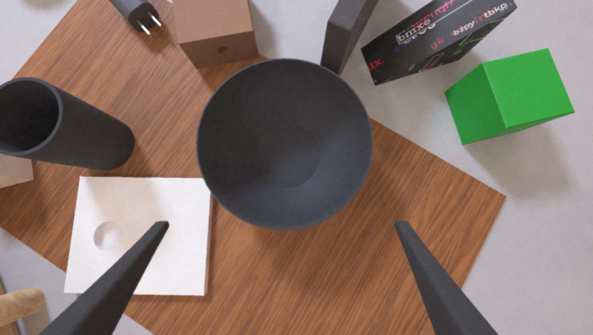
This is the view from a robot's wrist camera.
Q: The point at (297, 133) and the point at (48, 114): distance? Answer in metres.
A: 0.195
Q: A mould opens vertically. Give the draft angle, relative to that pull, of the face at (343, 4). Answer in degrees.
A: 89
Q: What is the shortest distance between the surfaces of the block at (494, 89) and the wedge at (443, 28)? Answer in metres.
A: 0.026
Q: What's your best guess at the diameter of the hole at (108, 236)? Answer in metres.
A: 0.025
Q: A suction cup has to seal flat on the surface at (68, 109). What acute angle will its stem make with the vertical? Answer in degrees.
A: 90
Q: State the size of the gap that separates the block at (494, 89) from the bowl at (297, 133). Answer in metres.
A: 0.098
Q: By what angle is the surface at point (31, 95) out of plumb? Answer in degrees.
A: 0
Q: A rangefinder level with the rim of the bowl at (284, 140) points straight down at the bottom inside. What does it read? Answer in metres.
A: 0.054
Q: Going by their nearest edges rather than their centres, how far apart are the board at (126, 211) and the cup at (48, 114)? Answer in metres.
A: 0.006
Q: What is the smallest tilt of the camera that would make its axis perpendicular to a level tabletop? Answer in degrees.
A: 9
